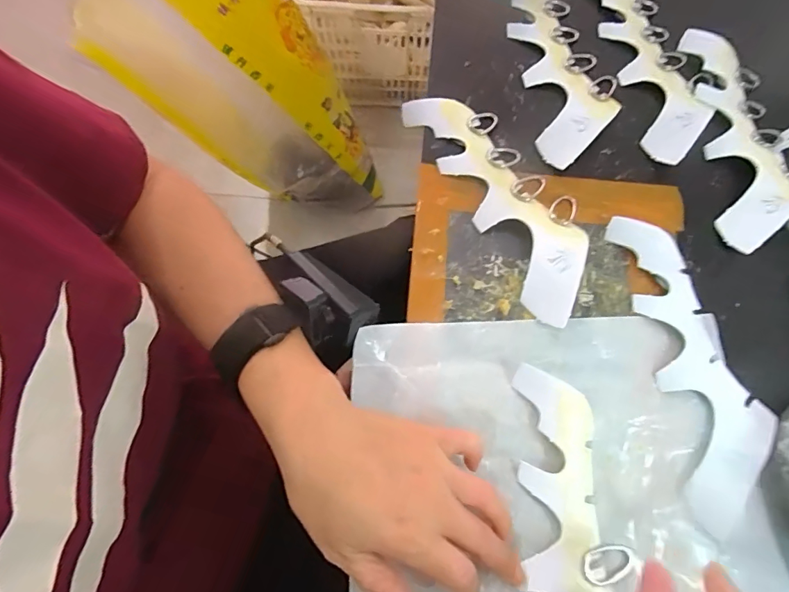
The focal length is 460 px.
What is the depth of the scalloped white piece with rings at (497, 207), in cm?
37.2
